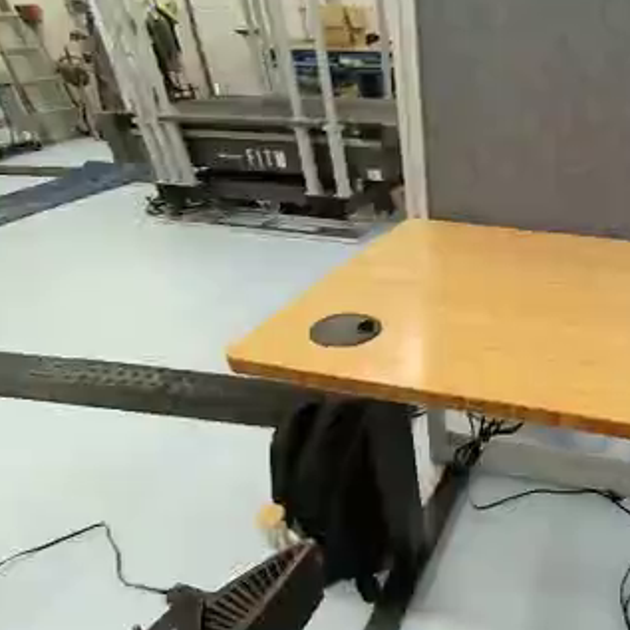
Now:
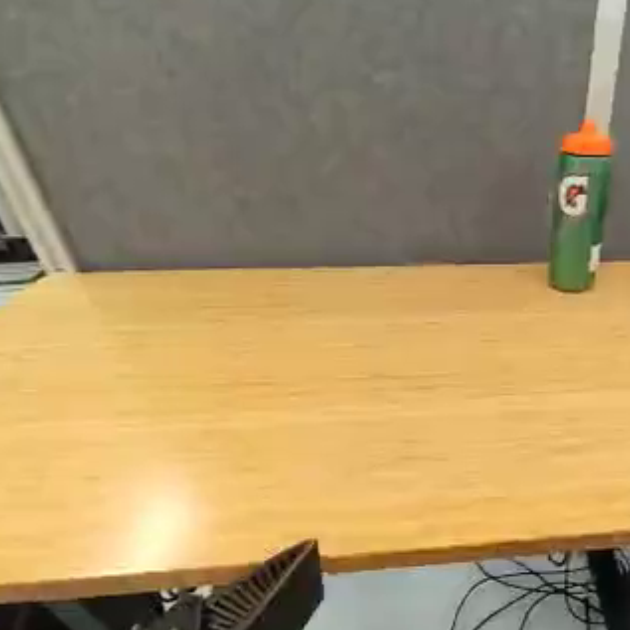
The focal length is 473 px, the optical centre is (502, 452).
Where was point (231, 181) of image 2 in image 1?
[562, 160]
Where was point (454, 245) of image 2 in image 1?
out of view
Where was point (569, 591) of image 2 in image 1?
out of view
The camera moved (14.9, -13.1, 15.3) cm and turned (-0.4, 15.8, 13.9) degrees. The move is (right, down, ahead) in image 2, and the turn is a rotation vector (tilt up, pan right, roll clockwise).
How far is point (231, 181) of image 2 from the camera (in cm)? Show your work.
In image 1: (562, 160)
Lens distortion: small
Corrected for the turn = (562, 160) rotated by (0.4, -15.8, -13.9) degrees = (357, 158)
Shift in x = 357 - 231 = 126 px
Pixels from centre = 357 - 502 = -145 px
Depth = (focal length × move right - pixels from centre × move ahead) / shift = (473 × 14.9 - (-145) × 15.3) / 126 = (7047.7 - (-2218.5)) / 126 = 9266.2 / 126 = 73.5 cm
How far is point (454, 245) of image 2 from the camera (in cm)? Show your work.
In image 1: out of view, so can't triangulate
Depth ≈ 83.4 cm
